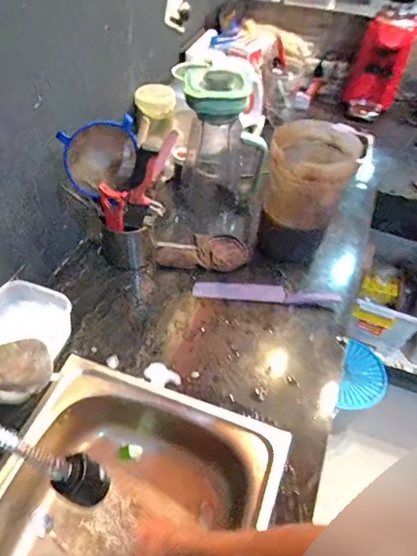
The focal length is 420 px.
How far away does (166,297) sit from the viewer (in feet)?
2.842

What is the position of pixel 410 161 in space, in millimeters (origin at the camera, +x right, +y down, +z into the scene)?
(597, -338, 1355)

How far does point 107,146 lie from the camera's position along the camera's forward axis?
79.3cm

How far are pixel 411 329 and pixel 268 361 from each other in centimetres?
95.5

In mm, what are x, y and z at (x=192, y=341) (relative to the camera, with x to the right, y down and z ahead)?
(-31, 123, 795)

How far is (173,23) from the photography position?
3.686 feet

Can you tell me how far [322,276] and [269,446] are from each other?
43.0cm

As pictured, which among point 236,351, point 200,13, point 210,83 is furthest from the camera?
point 200,13

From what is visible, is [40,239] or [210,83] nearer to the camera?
[40,239]

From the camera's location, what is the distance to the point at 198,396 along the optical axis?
70.7cm

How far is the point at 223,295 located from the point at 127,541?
19.24 inches

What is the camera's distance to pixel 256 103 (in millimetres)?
1318

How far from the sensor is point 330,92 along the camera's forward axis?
1564mm

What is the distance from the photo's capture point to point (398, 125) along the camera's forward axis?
145.7 centimetres

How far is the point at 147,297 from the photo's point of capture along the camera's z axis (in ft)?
2.830

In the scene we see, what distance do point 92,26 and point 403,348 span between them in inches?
55.65

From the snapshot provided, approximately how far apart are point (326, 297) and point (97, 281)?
472 millimetres

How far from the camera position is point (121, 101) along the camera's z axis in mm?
999

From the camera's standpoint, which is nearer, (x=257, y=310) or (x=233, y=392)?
(x=233, y=392)

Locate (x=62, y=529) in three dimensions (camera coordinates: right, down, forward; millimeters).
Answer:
(-240, 414, 637)

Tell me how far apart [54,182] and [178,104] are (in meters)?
0.411

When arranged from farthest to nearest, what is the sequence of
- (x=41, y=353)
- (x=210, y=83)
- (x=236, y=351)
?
(x=210, y=83)
(x=236, y=351)
(x=41, y=353)

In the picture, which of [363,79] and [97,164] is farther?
[363,79]
